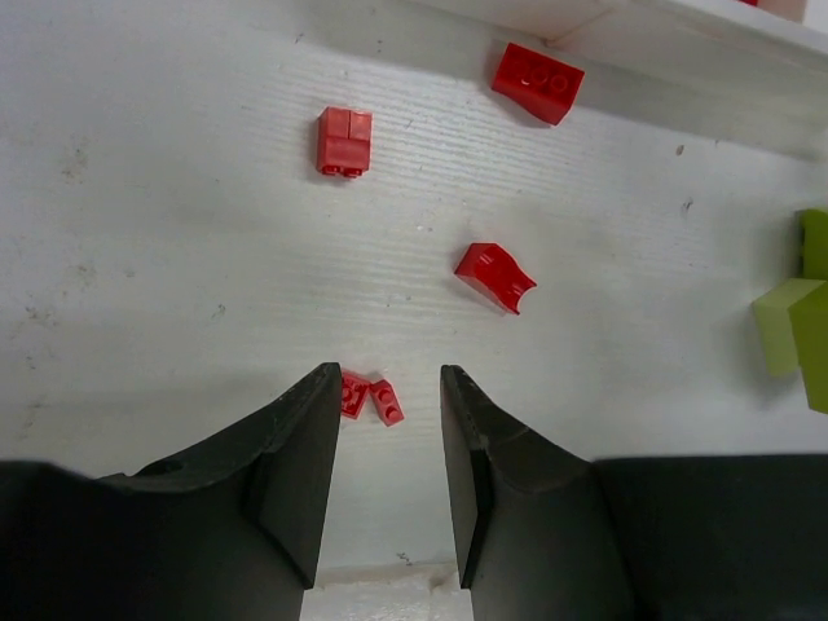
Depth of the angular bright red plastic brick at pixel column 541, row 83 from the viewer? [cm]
About 19.4 centimetres.
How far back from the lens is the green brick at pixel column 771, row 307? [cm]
About 26.3 centimetres.
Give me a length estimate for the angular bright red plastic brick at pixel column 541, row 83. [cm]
About 3.1 centimetres.
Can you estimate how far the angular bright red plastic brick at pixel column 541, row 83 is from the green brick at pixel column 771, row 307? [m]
About 0.177 metres.
